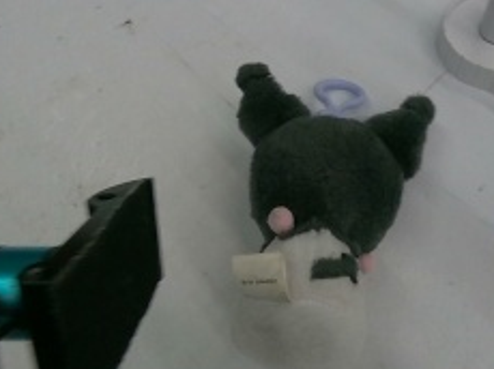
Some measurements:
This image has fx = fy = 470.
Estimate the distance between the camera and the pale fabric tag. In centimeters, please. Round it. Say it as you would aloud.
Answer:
Fifteen centimetres
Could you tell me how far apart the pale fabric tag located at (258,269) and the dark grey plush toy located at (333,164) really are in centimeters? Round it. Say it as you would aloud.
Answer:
Five centimetres
